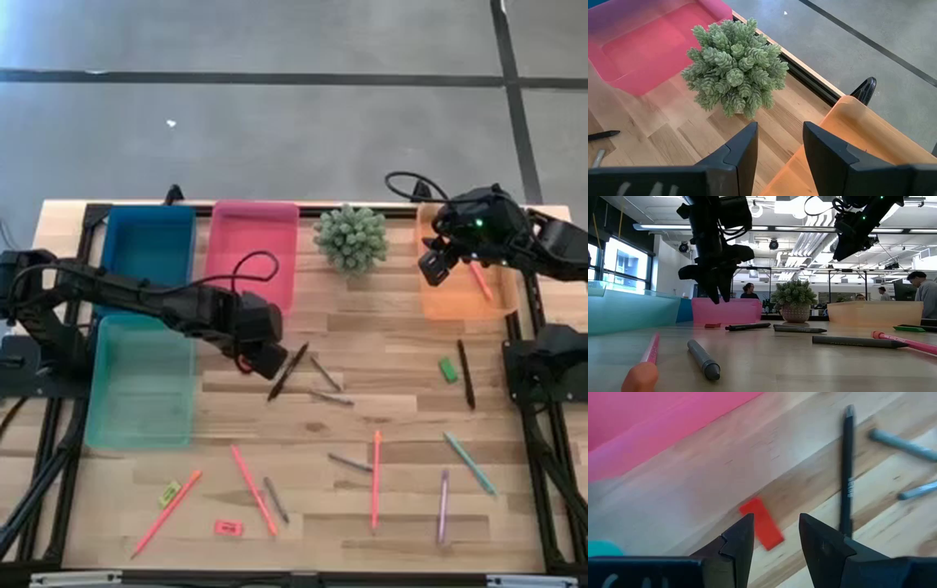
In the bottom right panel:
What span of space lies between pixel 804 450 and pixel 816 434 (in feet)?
0.059

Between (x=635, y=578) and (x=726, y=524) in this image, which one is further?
(x=726, y=524)

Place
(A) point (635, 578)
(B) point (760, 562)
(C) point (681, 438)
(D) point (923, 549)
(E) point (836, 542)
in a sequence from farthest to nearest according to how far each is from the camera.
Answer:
(D) point (923, 549), (B) point (760, 562), (C) point (681, 438), (E) point (836, 542), (A) point (635, 578)

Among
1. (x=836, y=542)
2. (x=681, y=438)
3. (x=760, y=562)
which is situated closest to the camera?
(x=836, y=542)

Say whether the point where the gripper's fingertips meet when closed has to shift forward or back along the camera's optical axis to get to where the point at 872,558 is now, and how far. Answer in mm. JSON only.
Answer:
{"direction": "back", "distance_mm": 52}

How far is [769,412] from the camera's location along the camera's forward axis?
15.3cm

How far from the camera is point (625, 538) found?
14.9 centimetres

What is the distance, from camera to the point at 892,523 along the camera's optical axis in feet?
0.589

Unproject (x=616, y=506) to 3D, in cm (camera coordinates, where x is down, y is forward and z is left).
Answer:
(1.3, 14.6, 12.2)

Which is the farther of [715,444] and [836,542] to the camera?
[715,444]

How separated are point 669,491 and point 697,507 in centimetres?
2.7

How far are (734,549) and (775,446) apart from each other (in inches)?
4.47

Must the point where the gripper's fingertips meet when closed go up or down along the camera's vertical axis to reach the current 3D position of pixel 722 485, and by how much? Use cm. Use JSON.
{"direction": "up", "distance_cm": 2.5}

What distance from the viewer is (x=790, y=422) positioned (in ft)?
0.512

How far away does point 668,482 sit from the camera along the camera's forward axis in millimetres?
149

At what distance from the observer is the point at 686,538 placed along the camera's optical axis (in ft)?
0.510

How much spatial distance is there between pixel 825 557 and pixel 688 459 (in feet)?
0.424

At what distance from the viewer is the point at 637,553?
152 millimetres

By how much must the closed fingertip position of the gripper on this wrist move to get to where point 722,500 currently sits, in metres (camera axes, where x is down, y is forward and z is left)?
(-0.012, 0.046, 0.047)

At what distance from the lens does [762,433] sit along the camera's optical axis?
6.07 inches

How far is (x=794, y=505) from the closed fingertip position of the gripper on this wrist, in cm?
5.8

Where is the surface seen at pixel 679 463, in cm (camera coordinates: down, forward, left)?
(-2.4, 14.8, 7.1)

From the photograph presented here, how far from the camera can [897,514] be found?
179mm

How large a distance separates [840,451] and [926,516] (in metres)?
0.119

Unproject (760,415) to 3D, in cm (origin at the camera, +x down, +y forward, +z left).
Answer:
(-6.6, 15.2, 0.3)

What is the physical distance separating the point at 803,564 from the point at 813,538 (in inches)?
4.01

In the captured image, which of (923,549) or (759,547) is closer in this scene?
(759,547)
